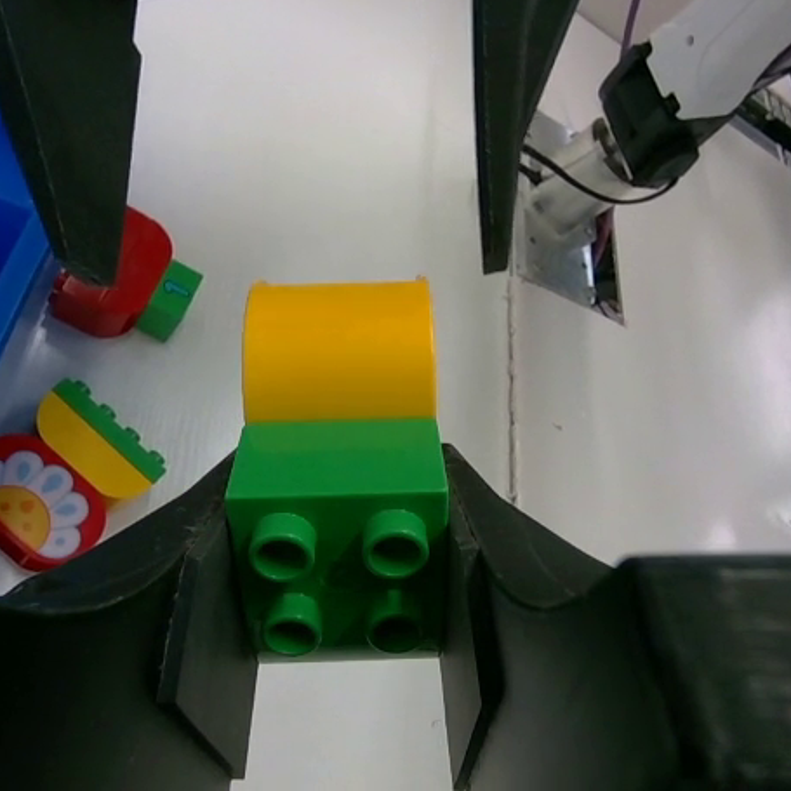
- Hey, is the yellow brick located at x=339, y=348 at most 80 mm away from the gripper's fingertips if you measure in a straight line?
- yes
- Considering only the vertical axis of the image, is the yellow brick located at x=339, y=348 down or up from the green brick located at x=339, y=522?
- up
